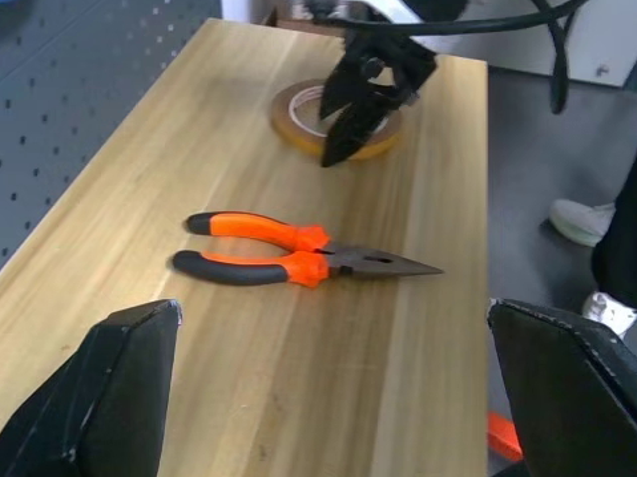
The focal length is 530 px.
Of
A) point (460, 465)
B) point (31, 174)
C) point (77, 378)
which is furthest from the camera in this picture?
point (31, 174)

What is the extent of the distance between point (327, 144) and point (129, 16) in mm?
181

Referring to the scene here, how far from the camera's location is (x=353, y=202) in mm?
383

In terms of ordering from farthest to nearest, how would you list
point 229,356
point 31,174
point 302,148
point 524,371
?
1. point 302,148
2. point 31,174
3. point 229,356
4. point 524,371

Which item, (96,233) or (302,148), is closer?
(96,233)

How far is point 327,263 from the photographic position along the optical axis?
32.5 cm

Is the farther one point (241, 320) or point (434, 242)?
point (434, 242)

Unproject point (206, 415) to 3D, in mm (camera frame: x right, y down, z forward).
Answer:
(-57, 90, 258)

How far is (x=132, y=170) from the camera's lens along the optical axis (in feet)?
1.250

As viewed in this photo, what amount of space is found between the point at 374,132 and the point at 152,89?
20.2 cm

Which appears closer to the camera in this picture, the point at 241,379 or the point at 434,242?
the point at 241,379

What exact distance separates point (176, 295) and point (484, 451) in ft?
0.621

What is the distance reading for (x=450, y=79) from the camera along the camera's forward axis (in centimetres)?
52.4

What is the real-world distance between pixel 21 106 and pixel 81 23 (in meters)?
0.081

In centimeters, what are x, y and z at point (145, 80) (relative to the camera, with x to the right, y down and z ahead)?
(-14.7, -13.5, 44.6)

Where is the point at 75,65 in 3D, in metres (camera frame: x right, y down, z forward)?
(-0.161, -0.115, 0.345)

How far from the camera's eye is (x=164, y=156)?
1.301ft

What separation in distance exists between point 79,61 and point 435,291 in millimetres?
278

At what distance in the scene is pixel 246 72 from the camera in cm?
49.3

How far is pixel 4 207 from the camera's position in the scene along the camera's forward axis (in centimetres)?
29.9

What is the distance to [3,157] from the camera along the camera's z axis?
291mm

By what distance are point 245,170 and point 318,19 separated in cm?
12.2

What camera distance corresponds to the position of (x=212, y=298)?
0.309 m
